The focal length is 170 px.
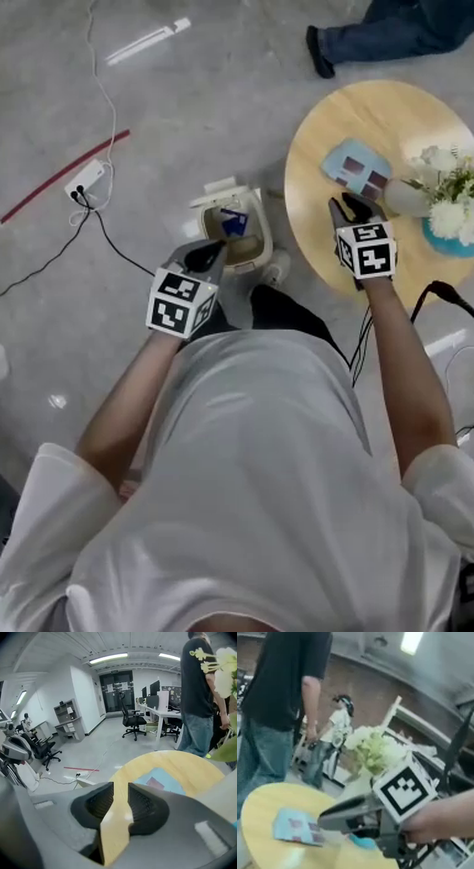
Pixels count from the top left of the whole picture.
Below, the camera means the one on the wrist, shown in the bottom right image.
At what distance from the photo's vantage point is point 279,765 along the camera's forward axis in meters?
0.968

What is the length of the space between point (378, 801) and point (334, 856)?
0.876 feet

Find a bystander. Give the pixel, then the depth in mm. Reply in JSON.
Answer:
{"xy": [282, 692], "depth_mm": 845}

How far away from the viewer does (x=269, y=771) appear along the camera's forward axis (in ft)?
3.100

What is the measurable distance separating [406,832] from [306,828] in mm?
270

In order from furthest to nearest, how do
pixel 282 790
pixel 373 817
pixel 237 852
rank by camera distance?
pixel 237 852 > pixel 282 790 > pixel 373 817

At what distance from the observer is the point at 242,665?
3550mm

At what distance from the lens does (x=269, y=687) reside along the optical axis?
0.825m

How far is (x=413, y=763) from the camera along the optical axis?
0.257 metres

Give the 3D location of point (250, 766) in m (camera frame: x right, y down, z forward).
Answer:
(-0.692, 0.084, 0.994)

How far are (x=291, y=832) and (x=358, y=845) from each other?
0.273 meters

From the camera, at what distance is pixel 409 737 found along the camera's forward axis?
128.84 inches

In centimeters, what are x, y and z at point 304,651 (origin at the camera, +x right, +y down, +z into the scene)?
(-20.5, -51.9, 83.9)

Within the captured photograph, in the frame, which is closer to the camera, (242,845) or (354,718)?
(242,845)

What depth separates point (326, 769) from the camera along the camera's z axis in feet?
11.248

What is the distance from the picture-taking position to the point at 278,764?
3.149 ft

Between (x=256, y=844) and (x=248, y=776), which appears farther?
(x=248, y=776)

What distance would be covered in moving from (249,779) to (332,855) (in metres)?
0.903
